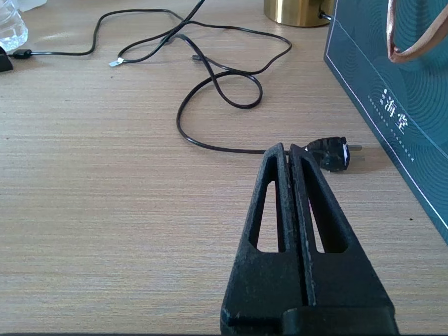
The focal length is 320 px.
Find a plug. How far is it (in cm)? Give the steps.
Pixel: (330, 150)
Edge pixels: (318, 139), (348, 162)
Size in the image = sqrt((348 - 318)**2 + (162 - 139)**2) = 38 px
Actual size ~ 3.4 cm
Depth = focal length * actual size / size in the image = 320 * 3.4 / 38 = 28.6 cm
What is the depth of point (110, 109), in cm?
35.8
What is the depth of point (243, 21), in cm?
49.4
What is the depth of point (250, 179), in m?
0.289
